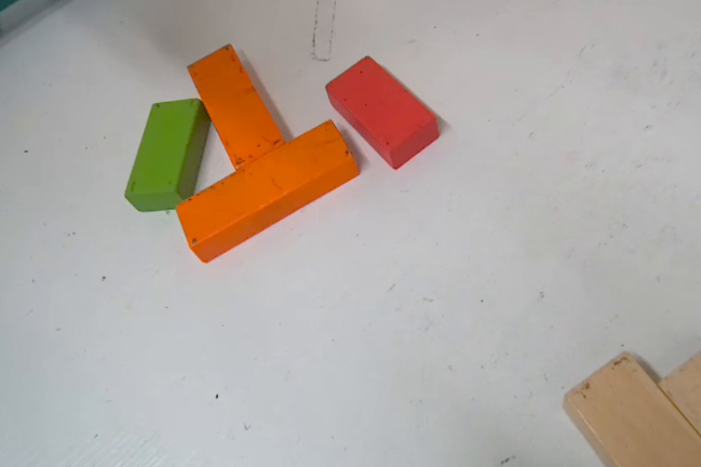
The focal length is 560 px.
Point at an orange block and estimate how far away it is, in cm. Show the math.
Position in the image: (297, 172)
Edges: (185, 237), (346, 144)
Apparent size = √((346 − 185)² + (237 − 144)²) = 186 px
Actual size ≈ 8.9 cm
Depth = focal length × actual size / apparent size = 560 × 8.9 / 186 = 26.8 cm
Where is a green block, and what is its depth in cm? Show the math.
Position in the image: (163, 176)
Edges: (155, 210), (182, 100)
Apparent size = √((182 − 155)² + (210 − 100)²) = 113 px
Actual size ≈ 6.5 cm
Depth = focal length × actual size / apparent size = 560 × 6.5 / 113 = 32.2 cm
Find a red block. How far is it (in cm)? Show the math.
Position in the image: (381, 110)
Edges: (359, 133), (406, 88)
Apparent size = √((406 − 359)² + (133 − 88)²) = 65 px
Actual size ≈ 3.3 cm
Depth = focal length × actual size / apparent size = 560 × 3.3 / 65 = 28.4 cm
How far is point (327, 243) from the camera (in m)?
0.274
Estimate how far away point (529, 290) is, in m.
0.244
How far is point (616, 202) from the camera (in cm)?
25.8
